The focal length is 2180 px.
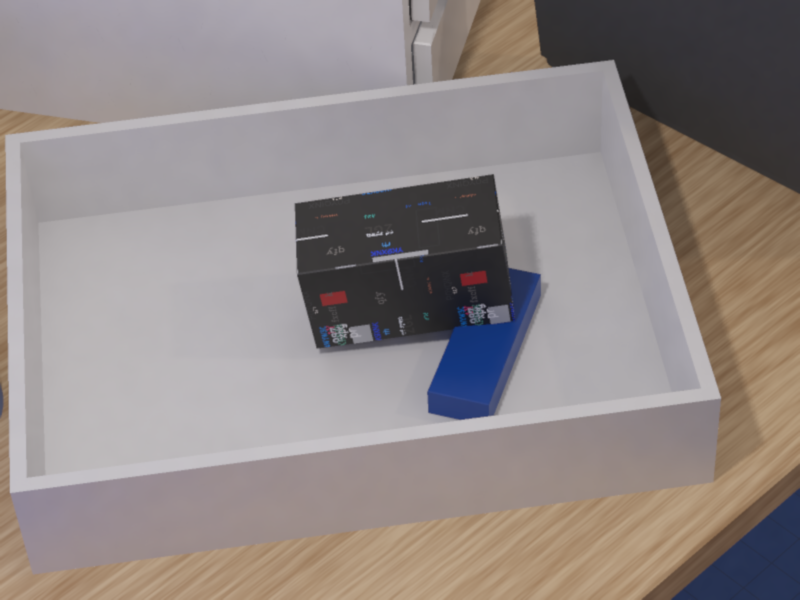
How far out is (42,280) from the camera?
55.89 inches

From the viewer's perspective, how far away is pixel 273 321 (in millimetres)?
1385

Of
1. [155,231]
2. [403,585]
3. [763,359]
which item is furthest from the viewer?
[155,231]

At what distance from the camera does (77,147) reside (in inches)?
55.70

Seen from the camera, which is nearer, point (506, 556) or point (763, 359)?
point (506, 556)

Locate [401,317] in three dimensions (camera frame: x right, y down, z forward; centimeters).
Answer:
(0.1, 1.1, 133.7)

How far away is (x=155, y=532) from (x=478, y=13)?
52.6 cm

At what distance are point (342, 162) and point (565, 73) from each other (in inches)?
6.28

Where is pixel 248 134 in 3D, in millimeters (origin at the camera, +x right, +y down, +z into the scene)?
(-99, -108, 1427)

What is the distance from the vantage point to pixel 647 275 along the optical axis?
1360 millimetres

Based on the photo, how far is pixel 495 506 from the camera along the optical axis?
127.1cm

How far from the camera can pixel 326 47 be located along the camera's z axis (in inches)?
56.13

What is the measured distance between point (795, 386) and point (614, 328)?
11.8 cm

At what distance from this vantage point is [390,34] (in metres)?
1.404

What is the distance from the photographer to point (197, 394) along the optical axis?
1345 mm

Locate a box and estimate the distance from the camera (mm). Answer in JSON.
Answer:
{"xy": [403, 261], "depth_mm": 1301}

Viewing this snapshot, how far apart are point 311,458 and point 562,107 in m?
0.352

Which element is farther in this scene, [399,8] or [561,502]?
[399,8]
